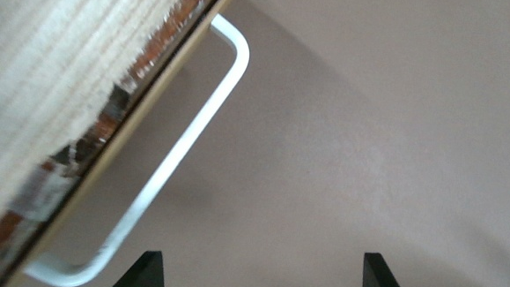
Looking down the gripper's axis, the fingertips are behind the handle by 0.6 cm.
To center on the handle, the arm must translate left.
